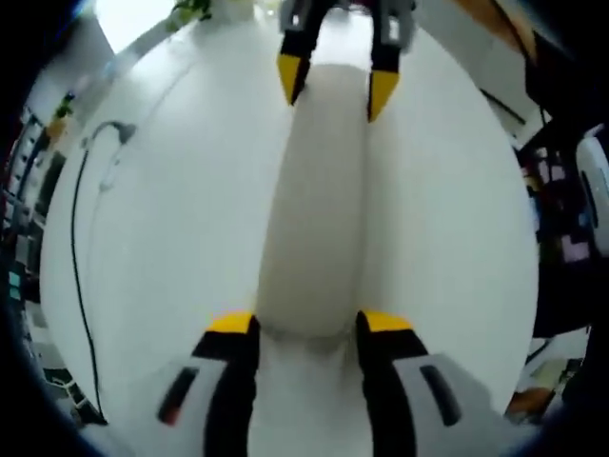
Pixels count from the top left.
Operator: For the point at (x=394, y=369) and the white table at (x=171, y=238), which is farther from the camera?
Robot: The white table at (x=171, y=238)
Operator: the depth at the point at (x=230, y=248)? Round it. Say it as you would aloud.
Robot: Five inches
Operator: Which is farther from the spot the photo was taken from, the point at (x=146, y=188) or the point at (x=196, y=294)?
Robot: The point at (x=146, y=188)
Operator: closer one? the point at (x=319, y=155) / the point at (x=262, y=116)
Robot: The point at (x=319, y=155)
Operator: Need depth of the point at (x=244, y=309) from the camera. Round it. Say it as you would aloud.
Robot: Five inches
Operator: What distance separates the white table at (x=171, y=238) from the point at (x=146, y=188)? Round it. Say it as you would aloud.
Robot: Three inches
